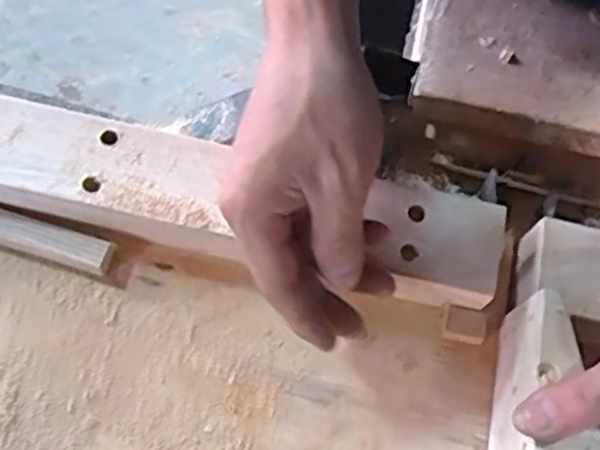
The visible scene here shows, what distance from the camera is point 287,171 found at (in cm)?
29.0

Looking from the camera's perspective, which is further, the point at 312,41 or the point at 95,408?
the point at 95,408

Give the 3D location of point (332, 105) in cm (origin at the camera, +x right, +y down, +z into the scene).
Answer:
(1.3, -4.7, 28.8)

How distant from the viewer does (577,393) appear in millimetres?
306

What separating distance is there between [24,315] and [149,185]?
0.310ft

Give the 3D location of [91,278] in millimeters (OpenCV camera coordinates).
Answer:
(-110, 28, 385)

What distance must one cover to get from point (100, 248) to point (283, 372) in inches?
4.53

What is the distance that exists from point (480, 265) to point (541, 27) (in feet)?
0.509

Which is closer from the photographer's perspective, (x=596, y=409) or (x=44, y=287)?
(x=596, y=409)

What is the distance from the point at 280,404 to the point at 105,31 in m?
1.095

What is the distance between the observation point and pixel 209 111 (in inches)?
16.64

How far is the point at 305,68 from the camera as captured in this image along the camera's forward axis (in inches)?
11.33

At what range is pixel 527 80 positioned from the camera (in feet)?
1.355

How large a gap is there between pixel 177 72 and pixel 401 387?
40.11 inches

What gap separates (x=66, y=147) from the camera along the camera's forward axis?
37.3 cm

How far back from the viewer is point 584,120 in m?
0.402

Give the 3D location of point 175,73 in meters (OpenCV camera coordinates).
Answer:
(-0.220, -0.266, 1.292)

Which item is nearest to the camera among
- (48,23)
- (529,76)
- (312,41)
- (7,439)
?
(312,41)

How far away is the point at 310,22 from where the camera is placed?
28.6 cm

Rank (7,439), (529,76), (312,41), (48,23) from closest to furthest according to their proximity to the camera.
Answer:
(312,41) → (7,439) → (529,76) → (48,23)

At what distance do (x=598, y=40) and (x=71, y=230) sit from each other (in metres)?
0.315

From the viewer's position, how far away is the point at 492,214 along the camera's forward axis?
1.243ft

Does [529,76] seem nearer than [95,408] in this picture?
No
